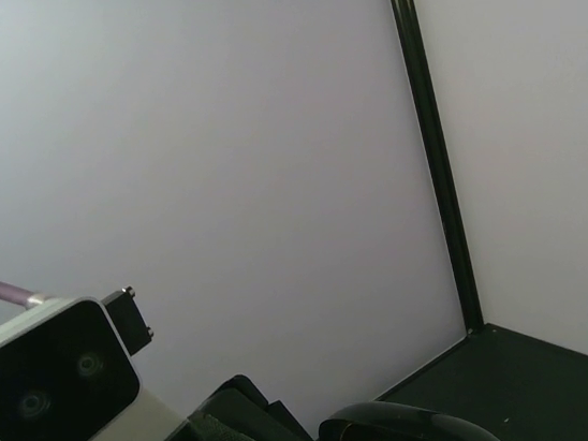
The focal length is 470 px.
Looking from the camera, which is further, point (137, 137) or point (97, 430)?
point (137, 137)

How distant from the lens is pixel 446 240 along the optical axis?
92.3 centimetres

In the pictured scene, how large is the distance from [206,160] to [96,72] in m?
0.183

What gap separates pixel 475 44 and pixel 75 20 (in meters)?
0.578

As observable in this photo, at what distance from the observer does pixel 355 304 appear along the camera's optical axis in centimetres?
84.3

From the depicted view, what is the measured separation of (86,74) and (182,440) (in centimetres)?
58.5

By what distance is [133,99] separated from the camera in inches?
25.84

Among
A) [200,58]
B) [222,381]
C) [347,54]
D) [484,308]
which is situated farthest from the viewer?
[484,308]

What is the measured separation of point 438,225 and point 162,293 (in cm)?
53.9

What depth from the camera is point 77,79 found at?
626mm

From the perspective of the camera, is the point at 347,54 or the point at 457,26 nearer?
the point at 457,26

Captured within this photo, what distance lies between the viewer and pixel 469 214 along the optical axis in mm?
876

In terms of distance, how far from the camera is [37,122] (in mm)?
612

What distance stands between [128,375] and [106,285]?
53.6 cm

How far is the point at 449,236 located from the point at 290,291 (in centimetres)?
35.7

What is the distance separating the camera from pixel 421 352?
91.8 cm

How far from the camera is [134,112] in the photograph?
0.659 metres

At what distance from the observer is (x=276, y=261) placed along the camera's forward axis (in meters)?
0.768

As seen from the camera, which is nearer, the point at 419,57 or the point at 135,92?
the point at 135,92

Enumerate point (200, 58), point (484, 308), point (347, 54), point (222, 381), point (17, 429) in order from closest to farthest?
point (17, 429) < point (200, 58) < point (222, 381) < point (347, 54) < point (484, 308)

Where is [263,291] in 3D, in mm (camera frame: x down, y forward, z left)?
(114, 762, 47)

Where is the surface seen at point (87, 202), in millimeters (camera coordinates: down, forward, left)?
(-25, 643, 271)

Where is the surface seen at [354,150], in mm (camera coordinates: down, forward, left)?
(-124, 817, -109)
